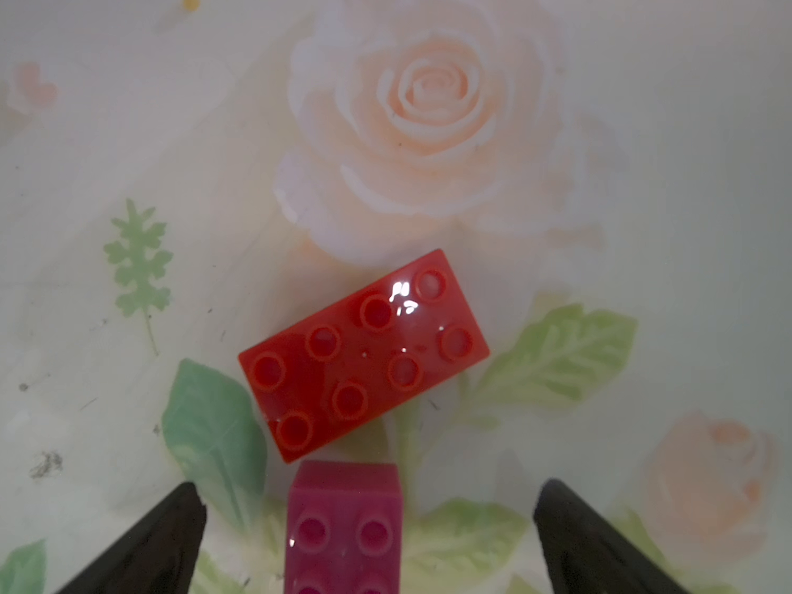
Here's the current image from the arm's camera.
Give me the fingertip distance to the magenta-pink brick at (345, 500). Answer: about 12 millimetres
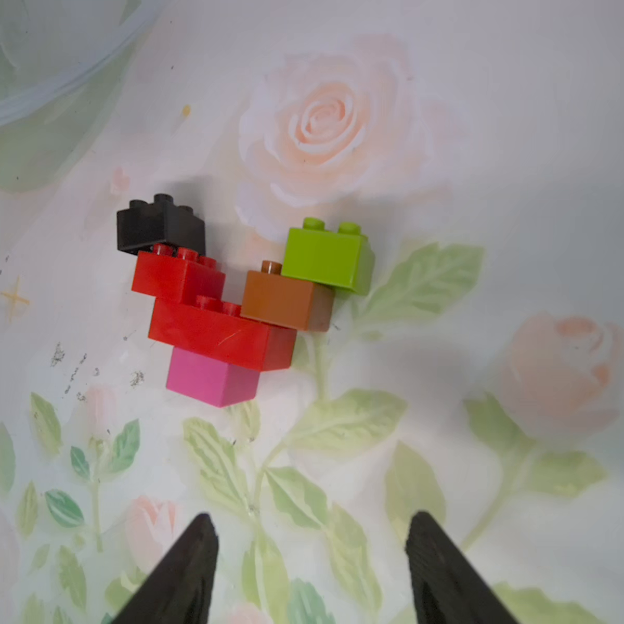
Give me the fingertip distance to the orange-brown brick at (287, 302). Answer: about 80 millimetres
